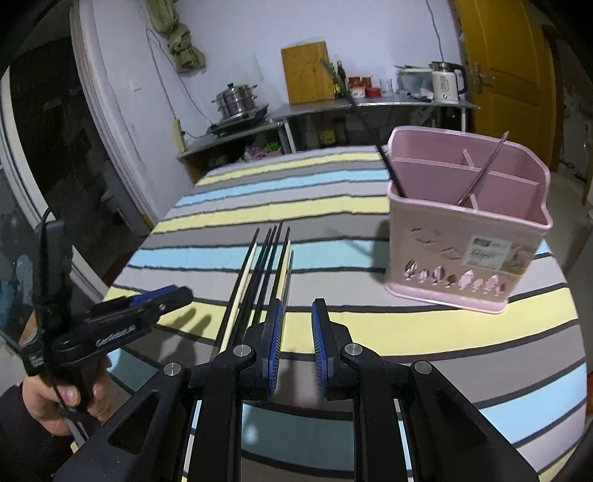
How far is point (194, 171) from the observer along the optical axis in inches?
55.27

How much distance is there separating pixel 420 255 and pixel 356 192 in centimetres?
21.7

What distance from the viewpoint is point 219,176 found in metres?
0.601

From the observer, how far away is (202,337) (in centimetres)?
23.2

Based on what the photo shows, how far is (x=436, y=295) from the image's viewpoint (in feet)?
0.617

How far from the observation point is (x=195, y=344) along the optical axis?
22.7cm

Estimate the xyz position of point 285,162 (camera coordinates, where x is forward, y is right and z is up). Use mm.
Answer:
(548, -23, 215)

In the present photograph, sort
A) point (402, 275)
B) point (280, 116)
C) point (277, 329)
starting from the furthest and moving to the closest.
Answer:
point (280, 116)
point (402, 275)
point (277, 329)

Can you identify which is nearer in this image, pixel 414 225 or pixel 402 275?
pixel 414 225

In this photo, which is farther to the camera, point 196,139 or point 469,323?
point 196,139

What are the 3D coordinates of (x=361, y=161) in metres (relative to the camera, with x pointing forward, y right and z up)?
(0.451, 0.145, 0.186)

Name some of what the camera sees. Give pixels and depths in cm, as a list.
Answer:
- steel counter (333,105): 103.7 cm
- black chopstick (385,162): 16.1 cm
- pink divided utensil holder (467,229): 12.9 cm

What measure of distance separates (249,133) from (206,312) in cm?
112.0

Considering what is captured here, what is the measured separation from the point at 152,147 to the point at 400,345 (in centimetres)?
146.7

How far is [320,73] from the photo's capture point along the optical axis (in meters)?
1.139

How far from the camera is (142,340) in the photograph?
0.242 m

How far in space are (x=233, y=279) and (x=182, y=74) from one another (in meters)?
1.777

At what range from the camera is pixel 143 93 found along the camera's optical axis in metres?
0.897
